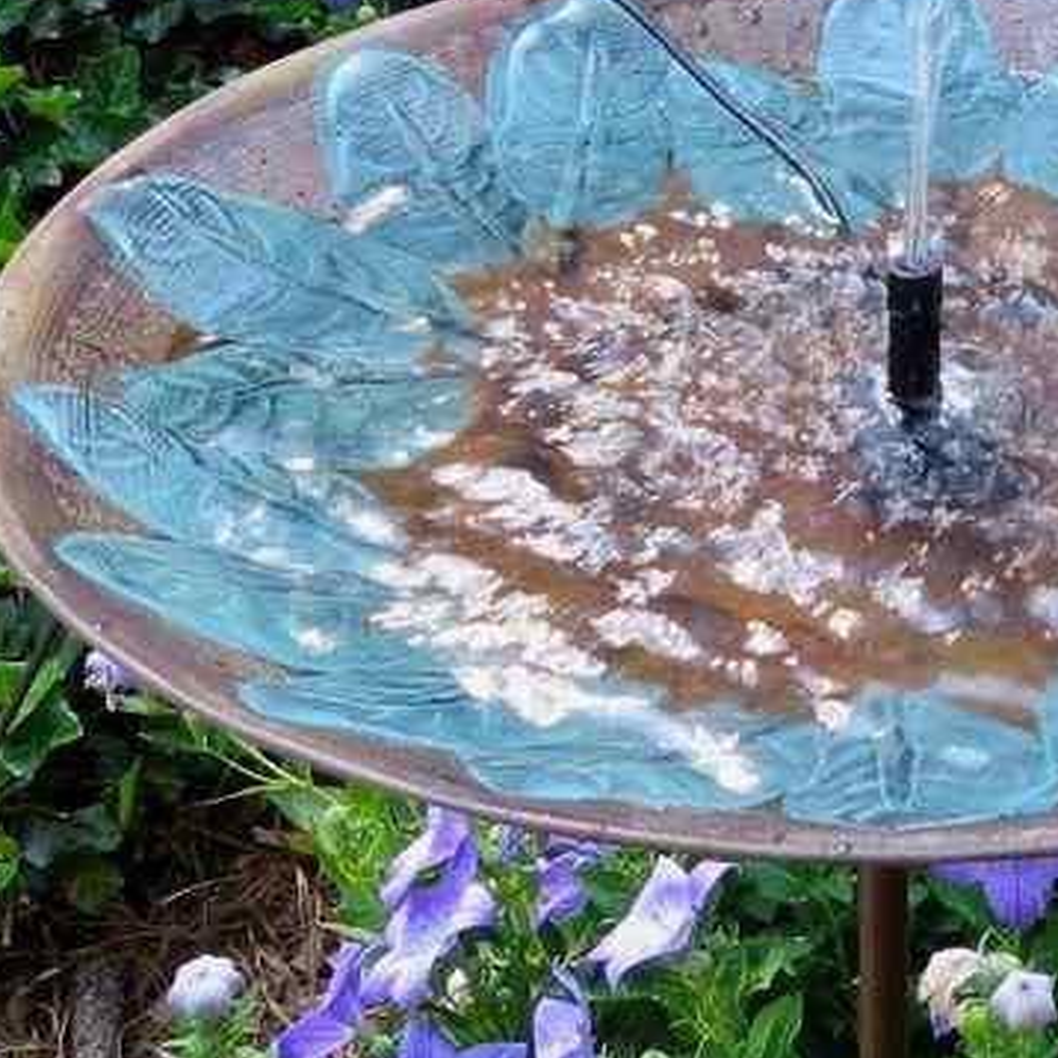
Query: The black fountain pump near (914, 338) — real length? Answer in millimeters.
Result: 53 mm
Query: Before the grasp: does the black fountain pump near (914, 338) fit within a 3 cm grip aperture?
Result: yep
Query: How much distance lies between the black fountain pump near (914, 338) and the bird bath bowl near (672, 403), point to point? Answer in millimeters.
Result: 92 mm
